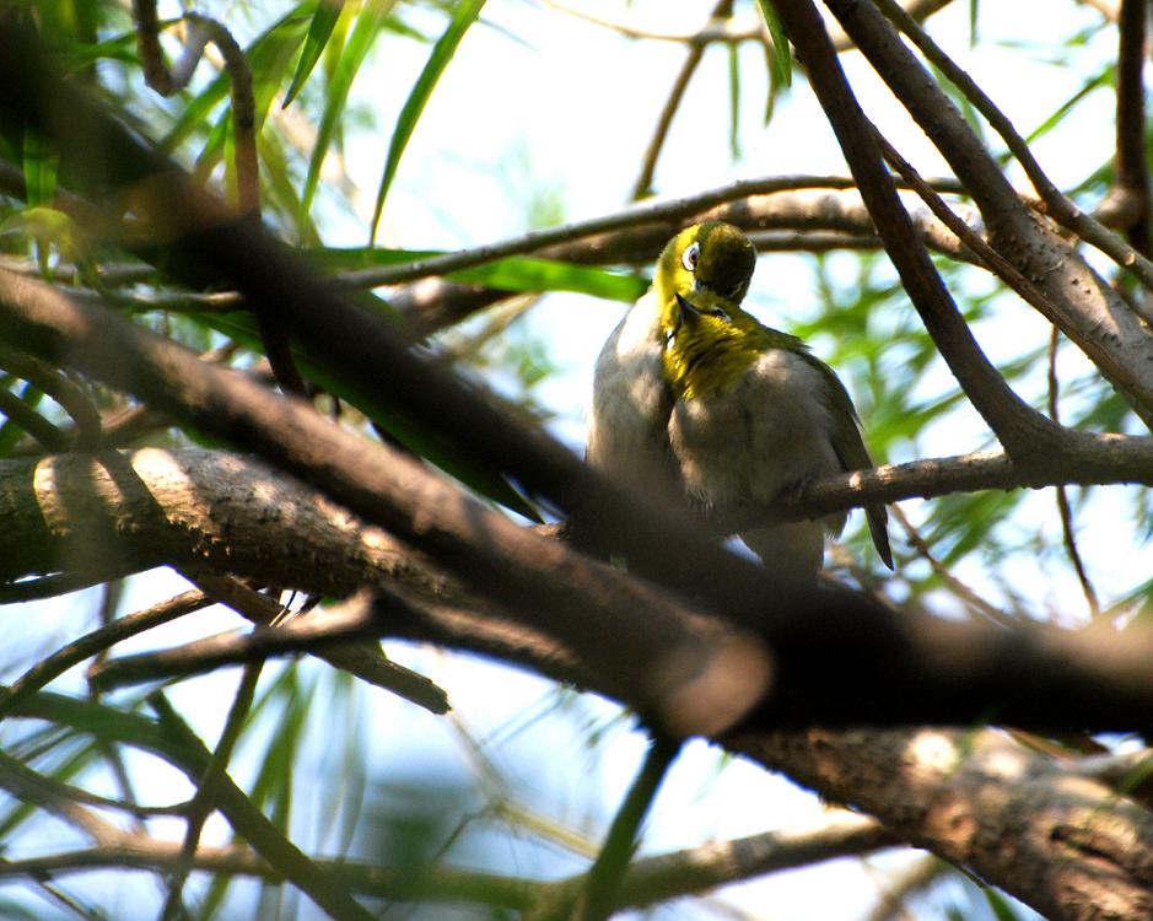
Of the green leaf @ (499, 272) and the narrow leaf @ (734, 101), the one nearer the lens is the green leaf.
